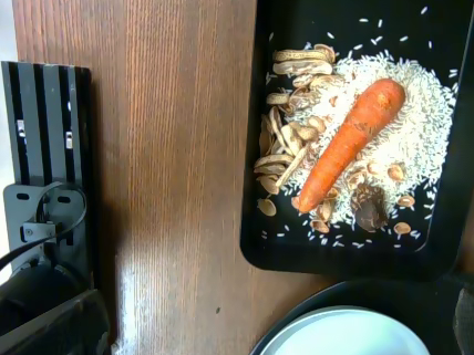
Input: do i go right to grab the black rectangular tray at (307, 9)?
Output: yes
Input: how far in front of the tool tip is the black rectangular tray, along the approach
Output: 261 mm or so.
Input: Under 150 mm from my fingertips to the carrot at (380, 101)?
Output: no
